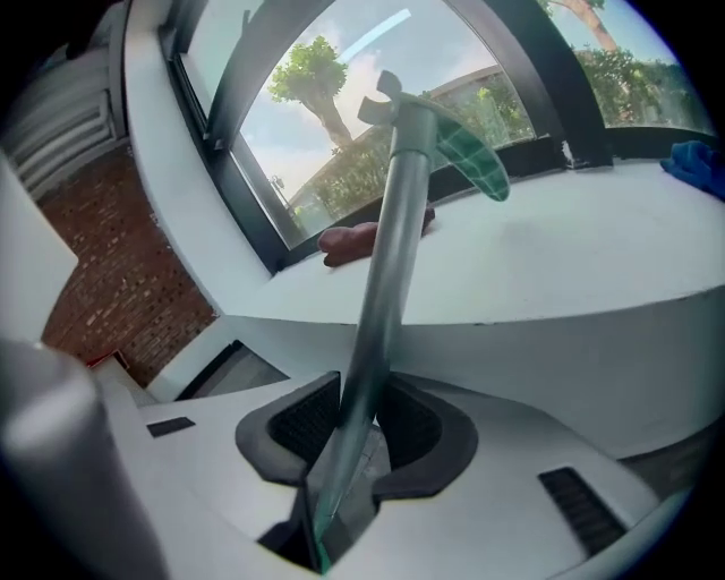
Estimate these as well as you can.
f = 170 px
What's farther from the viewpoint: pixel column 368, row 372 or pixel column 233, row 279? -> Pixel column 233, row 279.
Need depth of pixel column 354, row 196 from the camera. [millimeters] -> Approximately 466 mm.
Checking: how far is pixel column 434, row 198 from my camera right now? [millimeters] -> Approximately 286 mm.
Which of the two, pixel column 404, row 263 or pixel column 255, row 265, is further from the camera? -> Pixel column 255, row 265.
